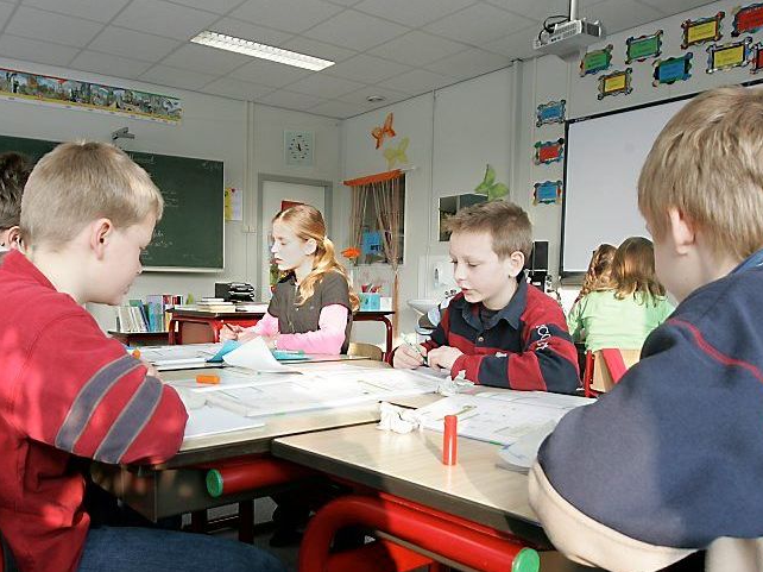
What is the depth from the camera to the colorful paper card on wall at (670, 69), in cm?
417.6
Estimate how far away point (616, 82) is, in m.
4.47
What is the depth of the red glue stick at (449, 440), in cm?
87.3
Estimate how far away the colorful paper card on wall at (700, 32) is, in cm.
403.1
